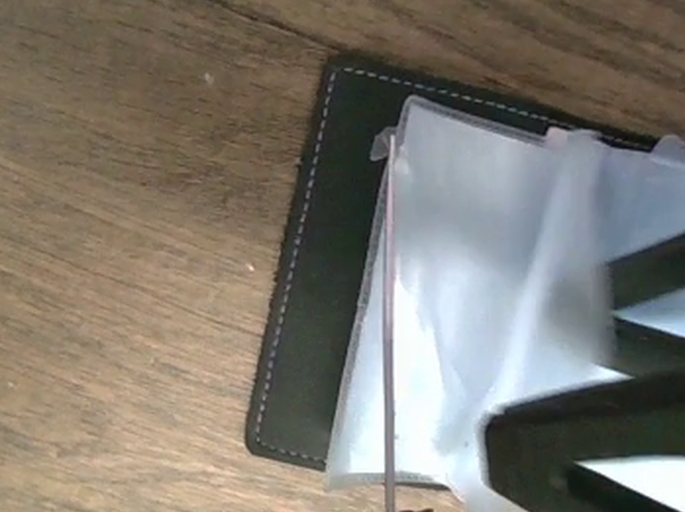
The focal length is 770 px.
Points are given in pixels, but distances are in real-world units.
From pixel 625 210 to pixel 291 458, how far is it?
0.358 ft

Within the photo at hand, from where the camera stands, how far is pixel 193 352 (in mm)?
201

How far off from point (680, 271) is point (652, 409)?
0.06m

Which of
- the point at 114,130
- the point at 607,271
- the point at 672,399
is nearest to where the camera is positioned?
the point at 672,399

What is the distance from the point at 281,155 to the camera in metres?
0.20

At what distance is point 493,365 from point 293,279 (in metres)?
0.06

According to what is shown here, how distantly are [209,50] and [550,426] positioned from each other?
124 mm

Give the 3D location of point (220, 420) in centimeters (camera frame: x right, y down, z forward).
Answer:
(-3.2, 4.4, 20.5)

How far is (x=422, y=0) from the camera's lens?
0.638 ft

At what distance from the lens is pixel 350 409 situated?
0.20 meters

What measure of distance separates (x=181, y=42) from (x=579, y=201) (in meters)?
0.11

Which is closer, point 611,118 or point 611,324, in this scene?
point 611,324

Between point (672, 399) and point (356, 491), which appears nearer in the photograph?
point (672, 399)

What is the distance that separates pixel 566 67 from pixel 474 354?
79mm

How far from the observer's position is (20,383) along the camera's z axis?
0.649 ft

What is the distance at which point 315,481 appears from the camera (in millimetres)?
210

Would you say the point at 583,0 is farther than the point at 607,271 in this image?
Yes

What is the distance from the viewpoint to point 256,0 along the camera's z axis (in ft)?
0.63

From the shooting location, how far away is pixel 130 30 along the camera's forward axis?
18.9cm

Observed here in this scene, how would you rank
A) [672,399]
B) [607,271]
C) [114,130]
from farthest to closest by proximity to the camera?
[114,130] > [607,271] > [672,399]

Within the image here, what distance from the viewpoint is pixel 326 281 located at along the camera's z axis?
0.20 m

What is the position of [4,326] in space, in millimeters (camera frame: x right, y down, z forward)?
(-84, 18, 196)

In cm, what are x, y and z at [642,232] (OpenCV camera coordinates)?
(7.7, -0.6, 19.4)
